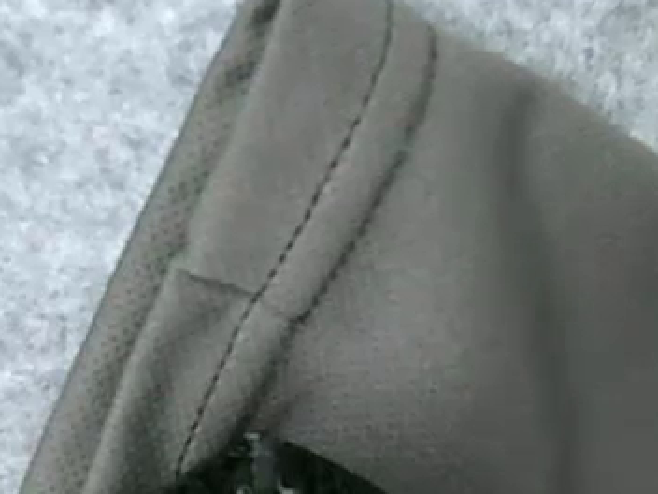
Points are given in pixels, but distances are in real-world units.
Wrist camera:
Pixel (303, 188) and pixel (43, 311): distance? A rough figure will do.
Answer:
Roughly 4 cm.
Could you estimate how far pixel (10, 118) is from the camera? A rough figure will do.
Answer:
Roughly 11 cm.
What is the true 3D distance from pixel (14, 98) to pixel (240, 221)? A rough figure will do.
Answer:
Roughly 3 cm.
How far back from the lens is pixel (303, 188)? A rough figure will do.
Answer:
Roughly 11 cm.
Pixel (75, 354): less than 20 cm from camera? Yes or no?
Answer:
Yes.
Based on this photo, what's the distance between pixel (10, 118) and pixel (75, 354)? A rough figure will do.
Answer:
Roughly 3 cm.
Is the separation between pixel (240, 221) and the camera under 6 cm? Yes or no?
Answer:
No.
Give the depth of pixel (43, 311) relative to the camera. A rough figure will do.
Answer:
Roughly 11 cm.
